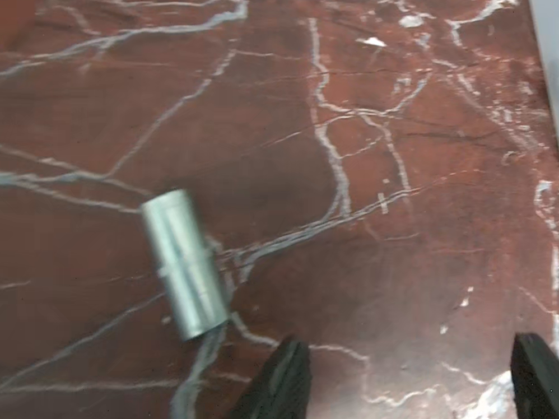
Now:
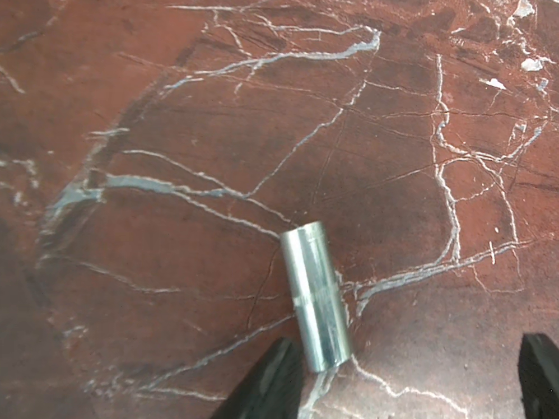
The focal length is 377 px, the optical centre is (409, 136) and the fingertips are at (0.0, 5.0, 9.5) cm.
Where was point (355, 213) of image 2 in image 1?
[231, 181]
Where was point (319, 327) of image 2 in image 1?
[190, 295]
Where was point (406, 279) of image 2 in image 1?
[293, 239]
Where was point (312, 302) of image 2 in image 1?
[179, 270]
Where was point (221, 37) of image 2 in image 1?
[61, 18]
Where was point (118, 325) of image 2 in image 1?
out of view
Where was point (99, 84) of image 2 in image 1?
out of view
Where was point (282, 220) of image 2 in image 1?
[148, 198]
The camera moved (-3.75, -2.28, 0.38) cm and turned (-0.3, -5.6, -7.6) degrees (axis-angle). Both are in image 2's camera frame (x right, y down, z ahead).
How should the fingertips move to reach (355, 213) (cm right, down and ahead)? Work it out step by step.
Same point in image 1: (231, 181)
Lens distortion: small
With the camera's turn undone = (231, 181) rotated by (0.3, 5.6, 7.6) degrees = (270, 157)
Disparity in x = 270 - 355 = -85 px
Pixels from centre = 270 - 409 = -139 px
Depth = (focal length × move right - pixels from centre × move ahead) / disparity = (377 × (-3.75) - (-139) × 0.38) / (-85) = (-1413.75 - (-52.82)) / (-85) = -1360.93 / (-85) = 16.0 cm
Right of the camera ≈ -2.3 cm
Down from the camera ≈ 3.0 cm
Offset = (right, down, depth) - fingertips = (-2.3, 3.0, 16.0) - (0.0, 5.0, 9.5) = (-2.3, -2.0, 6.5) cm
Would the fingertips close on that exact spot? no
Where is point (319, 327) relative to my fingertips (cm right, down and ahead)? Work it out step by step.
Same point in image 1: (190, 295)
Lens distortion: small
With the camera's turn undone = (190, 295) rotated by (0.3, 5.6, 7.6) degrees = (220, 258)
Disparity in x = 220 - 319 = -99 px
Pixels from centre = 220 - 409 = -189 px
Depth = (focal length × move right - pixels from centre × move ahead) / disparity = (377 × (-3.75) - (-189) × 0.38) / (-99) = (-1413.75 - (-71.82)) / (-99) = -1341.93 / (-99) = 13.6 cm
Right of the camera ≈ -3.2 cm
Down from the camera ≈ 6.4 cm
Offset = (right, down, depth) - fingertips = (-3.2, 6.4, 13.6) - (0.0, 5.0, 9.5) = (-3.2, 1.4, 4.1) cm
Would the fingertips close on that exact spot? no
